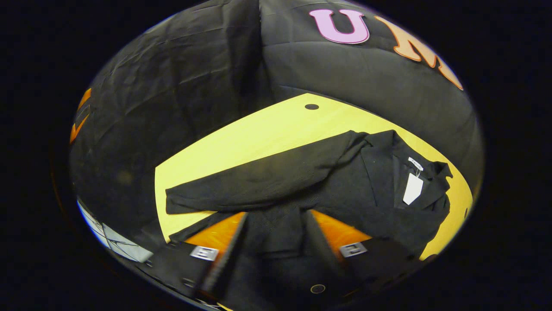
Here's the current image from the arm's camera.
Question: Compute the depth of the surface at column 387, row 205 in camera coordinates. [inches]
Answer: 6.9 inches

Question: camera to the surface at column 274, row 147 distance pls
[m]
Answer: 0.333 metres

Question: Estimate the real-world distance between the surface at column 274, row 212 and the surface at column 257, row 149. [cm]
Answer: 18.7 centimetres

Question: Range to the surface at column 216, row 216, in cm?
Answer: 21.1 centimetres

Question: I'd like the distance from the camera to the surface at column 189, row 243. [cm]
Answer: 6.7 centimetres

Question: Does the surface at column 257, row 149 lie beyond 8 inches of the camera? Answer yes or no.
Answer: Yes

